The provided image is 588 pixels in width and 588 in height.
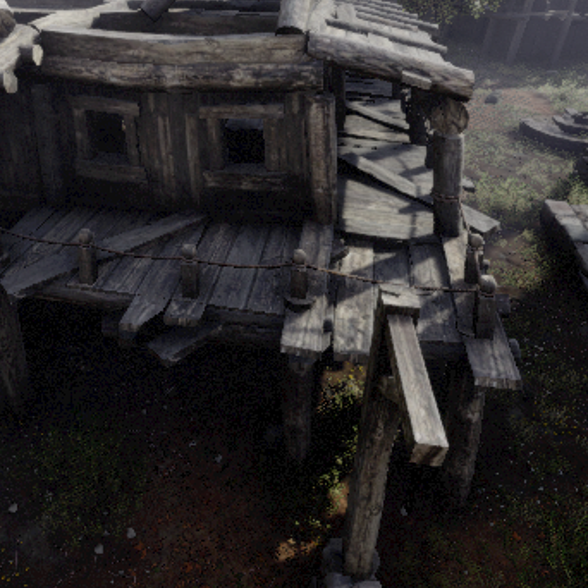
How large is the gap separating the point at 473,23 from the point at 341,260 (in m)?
33.8

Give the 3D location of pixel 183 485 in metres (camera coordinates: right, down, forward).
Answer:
(-1.70, 2.77, 8.65)

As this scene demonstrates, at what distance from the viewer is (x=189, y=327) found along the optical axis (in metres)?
7.60

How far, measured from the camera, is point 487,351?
23.6 ft

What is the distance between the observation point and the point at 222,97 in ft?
27.1

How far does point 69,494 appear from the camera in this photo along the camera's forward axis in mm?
7917

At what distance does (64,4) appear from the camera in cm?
1340

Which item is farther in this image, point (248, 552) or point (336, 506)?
point (336, 506)

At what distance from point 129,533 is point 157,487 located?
73 centimetres

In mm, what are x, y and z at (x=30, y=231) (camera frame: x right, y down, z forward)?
(-4425, -1027, 8659)

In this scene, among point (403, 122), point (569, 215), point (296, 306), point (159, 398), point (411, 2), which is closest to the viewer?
point (296, 306)

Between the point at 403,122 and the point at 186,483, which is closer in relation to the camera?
the point at 186,483

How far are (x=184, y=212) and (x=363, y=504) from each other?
527cm

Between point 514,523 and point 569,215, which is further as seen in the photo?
point 569,215

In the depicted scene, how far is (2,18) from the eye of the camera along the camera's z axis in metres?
7.20

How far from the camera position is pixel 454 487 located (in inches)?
340

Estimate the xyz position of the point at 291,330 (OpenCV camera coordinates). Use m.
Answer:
(-0.07, 0.42, 7.24)

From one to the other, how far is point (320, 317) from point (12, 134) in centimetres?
629

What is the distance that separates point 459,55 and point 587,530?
1077 inches

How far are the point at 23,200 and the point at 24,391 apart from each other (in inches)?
133

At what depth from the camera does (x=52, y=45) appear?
8022 mm

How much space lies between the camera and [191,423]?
9.62 metres

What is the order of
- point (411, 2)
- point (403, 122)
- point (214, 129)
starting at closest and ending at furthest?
1. point (214, 129)
2. point (403, 122)
3. point (411, 2)
